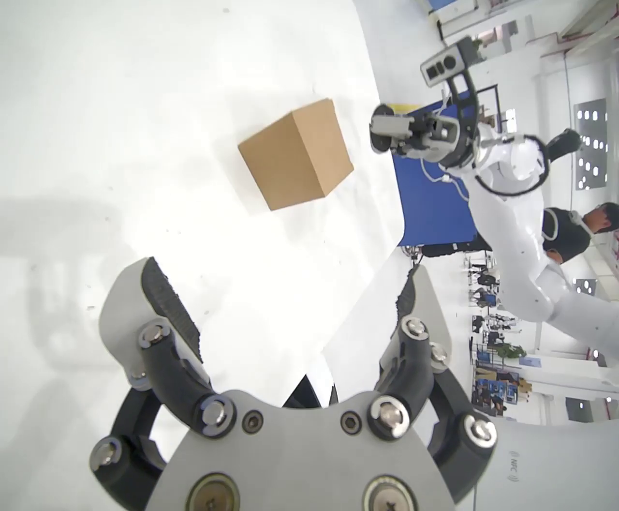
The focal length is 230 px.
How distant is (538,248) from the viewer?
379 millimetres

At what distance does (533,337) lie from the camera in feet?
19.160

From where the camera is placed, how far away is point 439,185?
1063mm

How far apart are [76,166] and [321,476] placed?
0.216m

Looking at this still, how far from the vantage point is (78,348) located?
143 millimetres

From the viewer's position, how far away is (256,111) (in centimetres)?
27.2

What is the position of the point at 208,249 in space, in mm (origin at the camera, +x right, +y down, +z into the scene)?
(-89, -11, 222)

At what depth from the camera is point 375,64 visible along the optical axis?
2.439 metres

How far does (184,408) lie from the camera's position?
0.204ft

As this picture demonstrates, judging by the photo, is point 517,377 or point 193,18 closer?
point 193,18

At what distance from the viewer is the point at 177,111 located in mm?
202

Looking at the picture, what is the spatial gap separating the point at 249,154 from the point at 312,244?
0.152 meters

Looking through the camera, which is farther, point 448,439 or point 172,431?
point 172,431

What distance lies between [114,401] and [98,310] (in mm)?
66

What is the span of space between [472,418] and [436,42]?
271.90 inches

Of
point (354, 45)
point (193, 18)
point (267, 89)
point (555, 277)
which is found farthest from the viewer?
point (354, 45)

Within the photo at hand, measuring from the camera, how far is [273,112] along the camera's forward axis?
295 mm

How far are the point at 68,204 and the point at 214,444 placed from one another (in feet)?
0.591

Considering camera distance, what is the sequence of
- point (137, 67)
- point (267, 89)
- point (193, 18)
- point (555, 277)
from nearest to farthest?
point (137, 67), point (193, 18), point (267, 89), point (555, 277)

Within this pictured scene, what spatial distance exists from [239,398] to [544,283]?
22.21 inches

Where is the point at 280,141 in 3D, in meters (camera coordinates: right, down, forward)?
(-0.021, -0.118, 0.225)

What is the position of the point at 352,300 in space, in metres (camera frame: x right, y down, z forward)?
(0.095, 0.072, 0.429)

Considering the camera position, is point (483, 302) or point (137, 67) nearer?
point (137, 67)
